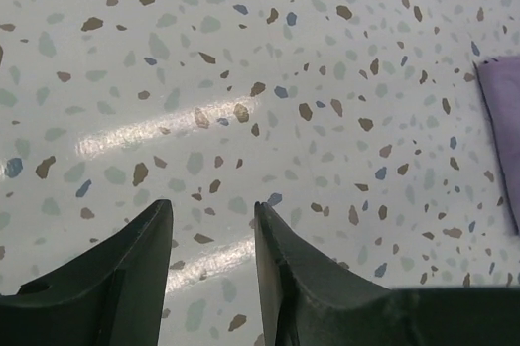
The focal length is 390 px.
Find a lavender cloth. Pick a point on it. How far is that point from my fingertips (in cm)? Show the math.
Where the fingertips would meet: pixel (212, 208), depth ≈ 14.8 cm
Lavender cloth: pixel (512, 81), depth ≈ 48.9 cm
Forward = object depth - fingertip depth = 48.9 - 14.8 = 34.1 cm
Right of the fingertips ≈ 36.5 cm
Down from the fingertips ≈ -10.5 cm
Total distance = sqrt(forward^2 + right^2 + down^2) = sqrt(34.1^2 + 36.5^2 + (-10.5)^2) = 51.0 cm
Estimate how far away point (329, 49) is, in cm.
41.8
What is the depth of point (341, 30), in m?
0.427
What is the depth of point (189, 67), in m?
0.356
